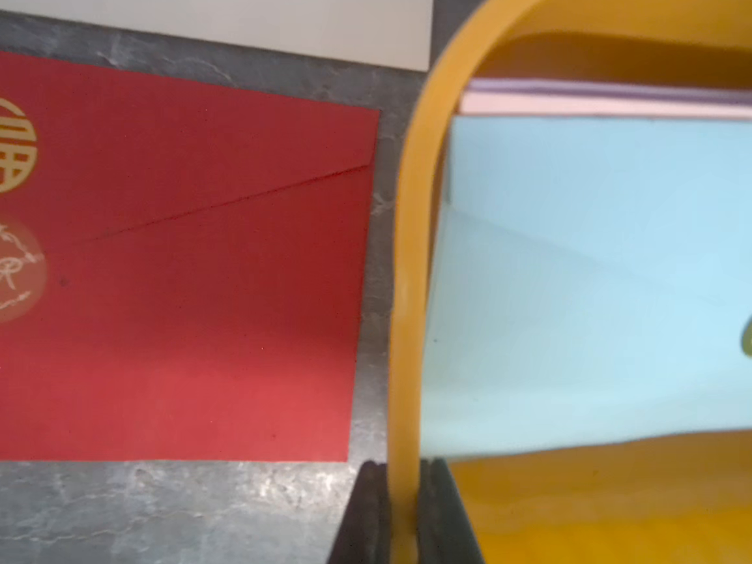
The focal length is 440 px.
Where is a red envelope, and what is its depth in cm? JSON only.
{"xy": [73, 250], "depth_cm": 12.8}
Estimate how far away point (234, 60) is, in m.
0.133
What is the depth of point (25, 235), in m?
0.126
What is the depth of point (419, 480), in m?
0.084
